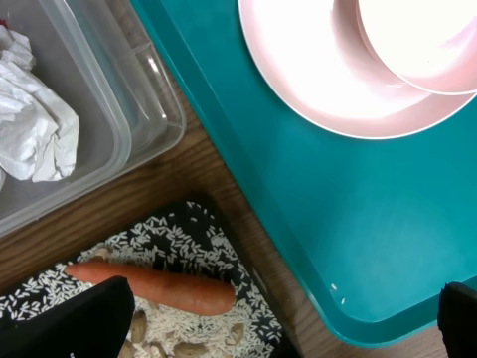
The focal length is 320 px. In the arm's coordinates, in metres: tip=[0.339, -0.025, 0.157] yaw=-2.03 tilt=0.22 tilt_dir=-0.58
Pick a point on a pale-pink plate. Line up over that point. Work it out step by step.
Pale-pink plate: pixel (340, 89)
Where the gripper would land: (280, 174)
Gap right in the picture ~ 0.043 m
Gap up in the picture ~ 0.065 m
Picture right, in the arm's axes = (cos(yaw), sin(yaw)) = (cos(-2.03), sin(-2.03)) = (-0.443, -0.896)
Picture up, in the arm's axes = (-sin(yaw), cos(yaw)) = (0.896, -0.443)
Move = gap right * picture right + gap up * picture up = 0.043 * (-0.443, -0.896) + 0.065 * (0.896, -0.443) = (0.039, -0.067) m
Goal = tip + move = (0.339, -0.025) + (0.039, -0.067) = (0.378, -0.092) m
Distance to move = sqrt(0.039**2 + (-0.067)**2) = 0.078 m
Lined up before the move (within 0.02 m)? 0.078 >= 0.02, so no
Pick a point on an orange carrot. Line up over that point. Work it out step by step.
Orange carrot: pixel (201, 296)
Where the gripper would land: (280, 174)
Gap right in the picture ~ -0.060 m
Gap up in the picture ~ -0.089 m
Picture right, in the arm's axes = (cos(yaw), sin(yaw)) = (cos(-2.03), sin(-2.03)) = (-0.443, -0.896)
Picture up, in the arm's axes = (-sin(yaw), cos(yaw)) = (0.896, -0.443)
Move = gap right * picture right + gap up * picture up = -0.060 * (-0.443, -0.896) + (-0.089) * (0.896, -0.443) = (-0.053, 0.093) m
Goal = tip + move = (0.339, -0.025) + (-0.053, 0.093) = (0.286, 0.068) m
Distance to move = sqrt((-0.053)**2 + 0.093**2) = 0.107 m
Lined up before the move (within 0.02 m)? 0.107 >= 0.02, so no
